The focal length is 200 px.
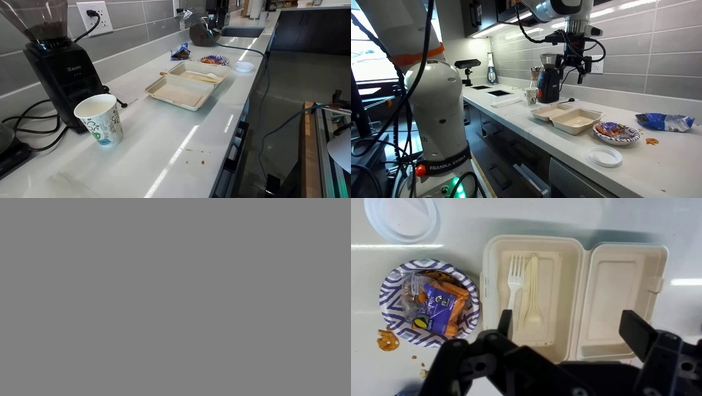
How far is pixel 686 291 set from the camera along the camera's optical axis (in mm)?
405

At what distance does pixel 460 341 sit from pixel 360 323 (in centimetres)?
35.1

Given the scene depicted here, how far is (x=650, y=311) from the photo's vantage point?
377 millimetres

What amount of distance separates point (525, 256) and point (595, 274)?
0.14 metres

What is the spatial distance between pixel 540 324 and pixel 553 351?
0.06 meters

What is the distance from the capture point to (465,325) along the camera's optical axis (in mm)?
346

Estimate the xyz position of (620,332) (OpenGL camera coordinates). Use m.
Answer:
(0.074, -0.028, -0.161)

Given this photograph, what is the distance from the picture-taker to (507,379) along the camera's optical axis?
0.319ft

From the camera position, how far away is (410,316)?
329 millimetres

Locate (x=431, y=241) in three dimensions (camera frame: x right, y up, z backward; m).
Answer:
(-0.152, 0.089, -0.316)

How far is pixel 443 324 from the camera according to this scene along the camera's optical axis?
324 millimetres

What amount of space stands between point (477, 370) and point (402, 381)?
380 millimetres

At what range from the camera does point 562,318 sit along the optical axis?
0.39 metres

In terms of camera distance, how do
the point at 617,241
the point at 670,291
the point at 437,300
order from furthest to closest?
the point at 670,291, the point at 617,241, the point at 437,300

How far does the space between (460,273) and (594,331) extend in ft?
0.92

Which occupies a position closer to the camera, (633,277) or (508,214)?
(508,214)

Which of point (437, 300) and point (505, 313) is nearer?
point (505, 313)

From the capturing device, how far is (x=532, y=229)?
1.086ft

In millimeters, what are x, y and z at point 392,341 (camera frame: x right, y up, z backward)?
(-247, -79, -367)

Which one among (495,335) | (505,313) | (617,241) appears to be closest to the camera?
(495,335)

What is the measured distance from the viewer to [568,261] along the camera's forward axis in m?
0.35

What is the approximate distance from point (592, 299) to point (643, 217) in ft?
0.54
